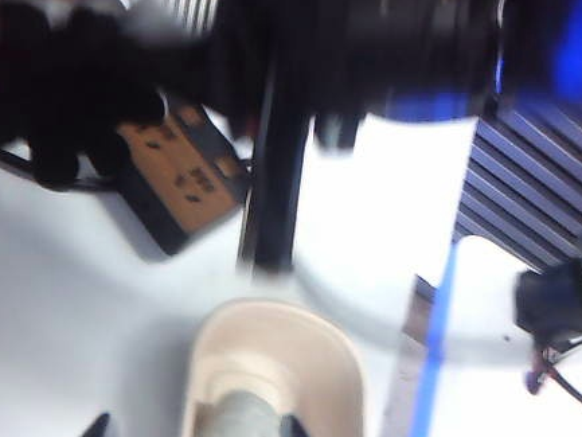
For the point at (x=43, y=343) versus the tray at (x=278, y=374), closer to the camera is the point at (x=43, y=343).
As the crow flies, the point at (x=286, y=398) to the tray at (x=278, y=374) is 15 millimeters.
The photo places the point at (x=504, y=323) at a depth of 526 millimeters.
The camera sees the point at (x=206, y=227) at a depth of 371 millimeters.
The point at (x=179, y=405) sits 360 millimeters from the camera.
